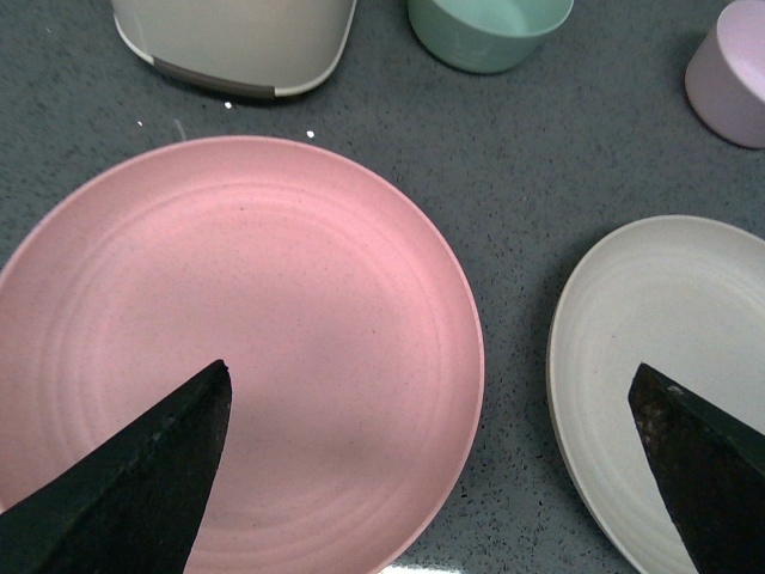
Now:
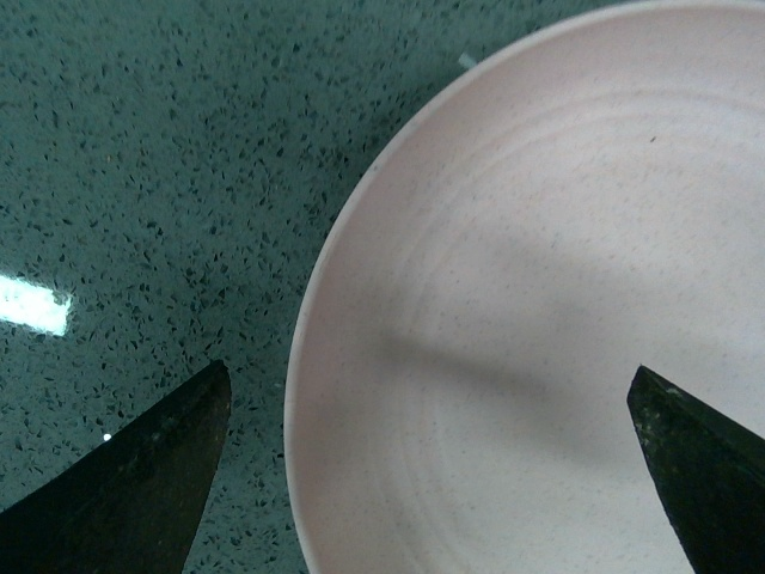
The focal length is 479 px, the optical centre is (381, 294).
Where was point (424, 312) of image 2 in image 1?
[100, 316]
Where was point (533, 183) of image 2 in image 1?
[170, 237]
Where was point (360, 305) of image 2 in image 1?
[46, 309]
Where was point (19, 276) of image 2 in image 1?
out of view
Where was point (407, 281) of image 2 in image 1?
[86, 298]
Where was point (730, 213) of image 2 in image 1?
[292, 242]
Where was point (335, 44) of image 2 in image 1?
[47, 177]
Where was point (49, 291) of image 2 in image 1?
out of view
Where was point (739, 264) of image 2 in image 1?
[301, 269]
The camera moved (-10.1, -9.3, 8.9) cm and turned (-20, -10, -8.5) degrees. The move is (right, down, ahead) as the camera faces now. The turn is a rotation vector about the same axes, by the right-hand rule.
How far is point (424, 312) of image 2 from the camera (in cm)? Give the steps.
In image 1: (100, 316)
Lens distortion: small
Without the rotation = (100, 316) rotated by (20, 10, 8.5) degrees = (203, 114)
Disparity in x = 203 − 424 = -221 px
Pixels from centre = 203 − 381 = -178 px
Depth = (focal length × move right − pixels from centre × move ahead) ÷ disparity = (479 × (-10.1) − (-178) × 8.9) ÷ (-221) = (-4837.9 − (-1584.2)) ÷ (-221) = -3253.7 ÷ (-221) = 14.7 cm
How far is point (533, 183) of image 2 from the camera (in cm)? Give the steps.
In image 1: (170, 237)
Lens distortion: small
Without the rotation = (170, 237) rotated by (20, 10, 8.5) degrees = (269, 34)
Disparity in x = 269 − 533 = -264 px
Pixels from centre = 269 − 381 = -112 px
Depth = (focal length × move right − pixels from centre × move ahead) ÷ disparity = (479 × (-10.1) − (-112) × 8.9) ÷ (-264) = (-4837.9 − (-996.8)) ÷ (-264) = -3841.1 ÷ (-264) = 14.5 cm
